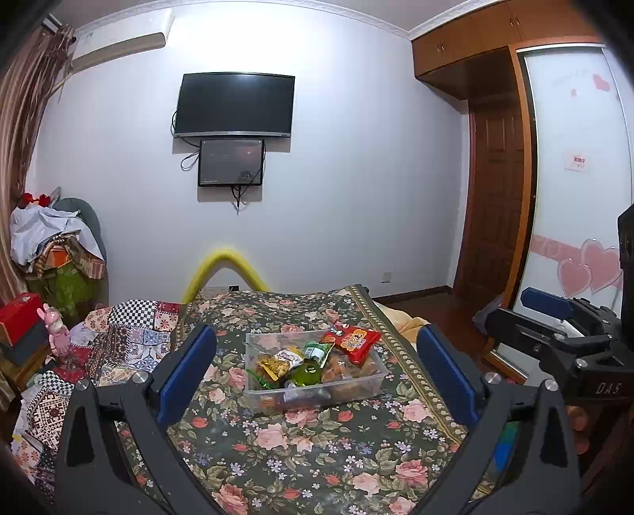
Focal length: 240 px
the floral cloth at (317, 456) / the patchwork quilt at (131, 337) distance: 2.8 feet.
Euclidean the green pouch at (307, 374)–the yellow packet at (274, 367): 0.2 feet.
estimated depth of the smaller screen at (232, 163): 4.3 feet.
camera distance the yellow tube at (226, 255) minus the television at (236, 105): 0.9 feet.
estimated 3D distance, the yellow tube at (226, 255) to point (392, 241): 4.2 feet.
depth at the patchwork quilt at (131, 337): 2.3 feet.
